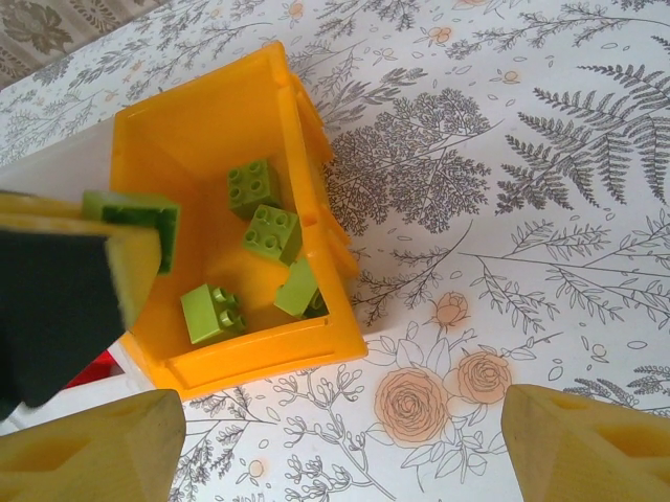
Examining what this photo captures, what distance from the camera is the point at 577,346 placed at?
0.666 ft

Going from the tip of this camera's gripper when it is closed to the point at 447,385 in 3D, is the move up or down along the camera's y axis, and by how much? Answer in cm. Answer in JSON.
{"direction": "down", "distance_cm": 3.6}

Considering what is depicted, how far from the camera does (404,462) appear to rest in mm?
210

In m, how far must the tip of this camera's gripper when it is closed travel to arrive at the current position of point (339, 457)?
0.149

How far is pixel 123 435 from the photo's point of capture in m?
0.070

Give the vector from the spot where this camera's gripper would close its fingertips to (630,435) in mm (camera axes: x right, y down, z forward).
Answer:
(50, -3, -23)

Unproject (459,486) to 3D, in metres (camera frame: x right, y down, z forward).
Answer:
(0.059, 0.116, 0.198)

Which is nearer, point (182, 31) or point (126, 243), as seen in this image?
point (126, 243)

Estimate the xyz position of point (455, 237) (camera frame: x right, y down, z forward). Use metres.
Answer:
(0.070, -0.008, 0.243)

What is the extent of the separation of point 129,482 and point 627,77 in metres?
0.308

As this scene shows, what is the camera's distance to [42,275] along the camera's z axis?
0.377 feet

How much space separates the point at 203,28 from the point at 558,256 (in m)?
0.380

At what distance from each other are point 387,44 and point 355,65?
0.029 m

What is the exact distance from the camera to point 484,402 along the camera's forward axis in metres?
0.208

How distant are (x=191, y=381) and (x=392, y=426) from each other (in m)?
0.112

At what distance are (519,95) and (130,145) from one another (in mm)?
249

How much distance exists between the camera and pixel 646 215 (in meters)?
0.213

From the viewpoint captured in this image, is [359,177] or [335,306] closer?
[335,306]

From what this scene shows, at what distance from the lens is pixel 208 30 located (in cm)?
39.4

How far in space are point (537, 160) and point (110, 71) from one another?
1.394ft

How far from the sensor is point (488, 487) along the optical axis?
19.4cm

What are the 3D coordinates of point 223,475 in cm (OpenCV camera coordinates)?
(-6.7, 13.2, 23.8)

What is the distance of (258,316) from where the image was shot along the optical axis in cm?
26.3

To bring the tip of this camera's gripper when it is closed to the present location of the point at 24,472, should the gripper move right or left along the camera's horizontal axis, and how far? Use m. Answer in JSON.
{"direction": "left", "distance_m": 0.048}

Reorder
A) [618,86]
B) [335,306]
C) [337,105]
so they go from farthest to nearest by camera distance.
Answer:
[337,105]
[618,86]
[335,306]

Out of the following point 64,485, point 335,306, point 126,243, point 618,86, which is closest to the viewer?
point 64,485

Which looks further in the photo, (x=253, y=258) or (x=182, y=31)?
(x=182, y=31)
